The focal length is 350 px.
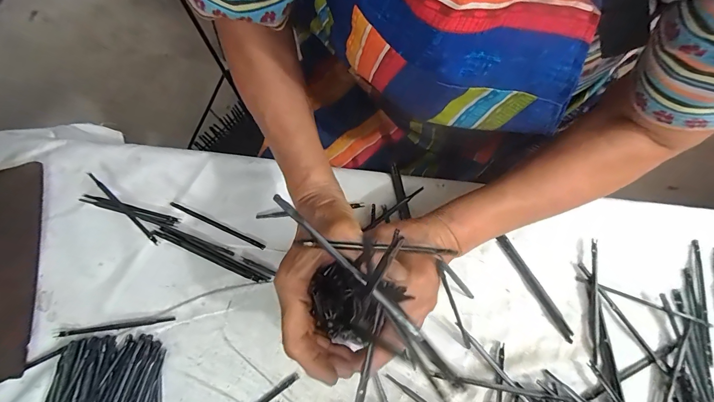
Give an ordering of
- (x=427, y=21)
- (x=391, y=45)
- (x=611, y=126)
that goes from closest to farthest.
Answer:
(x=427, y=21), (x=391, y=45), (x=611, y=126)

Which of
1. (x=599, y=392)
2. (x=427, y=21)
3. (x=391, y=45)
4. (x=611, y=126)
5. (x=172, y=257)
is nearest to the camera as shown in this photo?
(x=427, y=21)

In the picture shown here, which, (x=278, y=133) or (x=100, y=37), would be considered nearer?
(x=278, y=133)

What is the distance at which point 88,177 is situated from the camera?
0.463 metres

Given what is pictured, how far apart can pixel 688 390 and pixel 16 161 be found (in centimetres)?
84.2

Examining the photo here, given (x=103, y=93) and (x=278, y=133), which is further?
(x=103, y=93)

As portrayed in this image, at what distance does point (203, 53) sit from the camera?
46.62 inches

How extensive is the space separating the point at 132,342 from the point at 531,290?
1.494 feet

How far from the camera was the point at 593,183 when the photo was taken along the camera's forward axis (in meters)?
0.314

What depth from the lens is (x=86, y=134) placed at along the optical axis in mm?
687

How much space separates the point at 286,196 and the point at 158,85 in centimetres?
99.7

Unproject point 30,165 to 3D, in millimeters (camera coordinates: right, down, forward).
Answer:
(-430, -46, 457)

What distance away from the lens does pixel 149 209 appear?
44.1cm

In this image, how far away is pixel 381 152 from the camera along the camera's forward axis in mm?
519

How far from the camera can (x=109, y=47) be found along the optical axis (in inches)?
47.29

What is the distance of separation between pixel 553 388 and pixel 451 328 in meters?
0.115

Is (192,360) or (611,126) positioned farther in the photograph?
(192,360)

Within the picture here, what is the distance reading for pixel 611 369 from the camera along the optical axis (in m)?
0.362

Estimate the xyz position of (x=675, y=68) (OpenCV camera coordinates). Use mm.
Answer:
(213, -89, 232)

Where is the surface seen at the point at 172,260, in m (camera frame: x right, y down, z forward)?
(-0.226, 0.073, 0.423)

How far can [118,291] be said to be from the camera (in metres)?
0.412

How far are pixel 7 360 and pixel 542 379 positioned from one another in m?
0.579

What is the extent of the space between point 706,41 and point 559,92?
77mm
